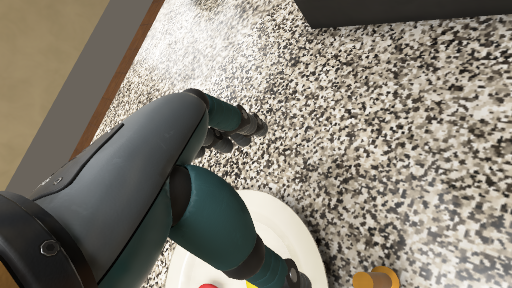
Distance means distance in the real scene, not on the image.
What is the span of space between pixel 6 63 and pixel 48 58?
0.552m

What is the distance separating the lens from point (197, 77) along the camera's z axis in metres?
0.610

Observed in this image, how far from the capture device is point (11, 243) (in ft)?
0.174

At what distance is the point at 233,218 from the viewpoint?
10.4cm

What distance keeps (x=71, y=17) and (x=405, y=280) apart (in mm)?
5984

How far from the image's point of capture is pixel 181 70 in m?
0.662

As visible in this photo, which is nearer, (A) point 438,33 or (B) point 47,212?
(B) point 47,212

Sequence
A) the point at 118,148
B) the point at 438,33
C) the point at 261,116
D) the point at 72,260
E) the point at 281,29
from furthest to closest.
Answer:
the point at 281,29, the point at 261,116, the point at 438,33, the point at 118,148, the point at 72,260

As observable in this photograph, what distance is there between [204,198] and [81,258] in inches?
1.61

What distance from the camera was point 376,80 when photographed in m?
0.358

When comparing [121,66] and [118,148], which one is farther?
[121,66]

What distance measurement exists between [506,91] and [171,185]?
0.337m

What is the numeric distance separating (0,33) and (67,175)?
5.770 m

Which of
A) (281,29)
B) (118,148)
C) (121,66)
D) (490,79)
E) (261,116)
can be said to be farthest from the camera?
(121,66)

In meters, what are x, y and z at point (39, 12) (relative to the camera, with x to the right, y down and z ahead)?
(-3.454, -2.098, 4.389)

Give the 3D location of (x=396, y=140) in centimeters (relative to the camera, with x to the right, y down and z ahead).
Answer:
(16.2, -0.4, 31.7)

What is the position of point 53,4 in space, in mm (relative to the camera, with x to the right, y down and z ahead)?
(-3308, -2279, 4493)

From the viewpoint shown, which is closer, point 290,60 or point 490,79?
point 490,79

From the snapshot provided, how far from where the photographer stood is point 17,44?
4281 millimetres

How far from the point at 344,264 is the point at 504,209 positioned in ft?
0.507

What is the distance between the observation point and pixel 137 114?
0.373ft

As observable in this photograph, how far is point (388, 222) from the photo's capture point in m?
0.291

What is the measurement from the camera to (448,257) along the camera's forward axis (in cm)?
25.3
